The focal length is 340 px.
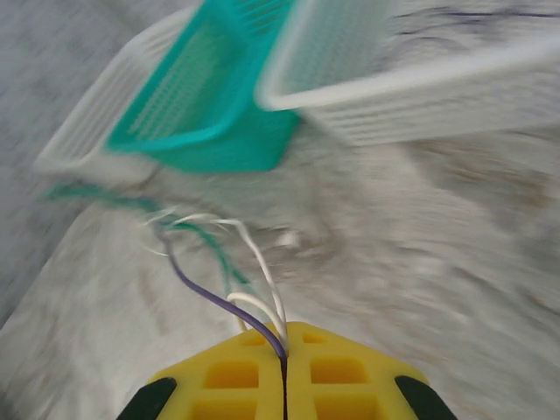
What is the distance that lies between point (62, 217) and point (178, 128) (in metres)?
0.373

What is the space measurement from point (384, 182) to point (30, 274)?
0.700 m

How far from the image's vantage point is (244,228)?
1.220 feet

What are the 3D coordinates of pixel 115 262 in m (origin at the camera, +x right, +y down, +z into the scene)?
(-0.237, 0.074, 0.488)

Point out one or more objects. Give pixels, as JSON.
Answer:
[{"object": "green cable", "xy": [210, 241]}, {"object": "purple cable", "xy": [215, 299]}]

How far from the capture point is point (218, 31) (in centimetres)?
57.5

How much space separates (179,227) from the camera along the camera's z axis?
1.458ft

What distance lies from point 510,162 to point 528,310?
0.110 meters

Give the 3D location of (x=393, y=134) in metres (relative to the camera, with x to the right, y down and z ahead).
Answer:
(0.097, -0.066, 0.294)

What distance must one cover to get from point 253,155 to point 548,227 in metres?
0.257

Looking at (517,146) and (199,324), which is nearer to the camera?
(517,146)

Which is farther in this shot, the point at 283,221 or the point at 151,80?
the point at 151,80

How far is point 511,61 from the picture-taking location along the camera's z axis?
0.172 meters

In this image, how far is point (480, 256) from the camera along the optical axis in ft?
0.750

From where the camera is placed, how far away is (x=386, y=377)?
63mm

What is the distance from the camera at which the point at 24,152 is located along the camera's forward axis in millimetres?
647

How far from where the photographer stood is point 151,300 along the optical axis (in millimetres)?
398

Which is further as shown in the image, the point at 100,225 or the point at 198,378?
the point at 100,225
